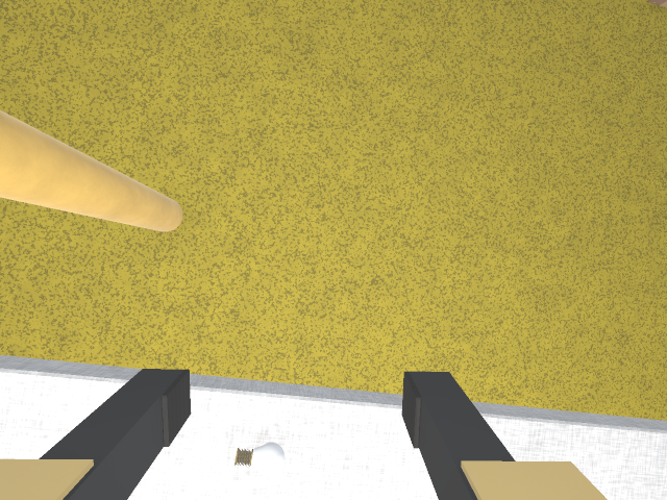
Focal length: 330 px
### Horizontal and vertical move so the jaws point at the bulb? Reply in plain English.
3.8 centimeters to the left and 12.1 centimeters down in the gripper's frame.

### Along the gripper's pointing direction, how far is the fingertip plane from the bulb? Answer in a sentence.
I'd say 11.7 centimeters.

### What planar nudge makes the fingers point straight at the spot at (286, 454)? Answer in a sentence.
Move 2.3 centimeters to the left and 13.4 centimeters down to align with the spot at (286, 454).

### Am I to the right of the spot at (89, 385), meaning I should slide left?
Yes

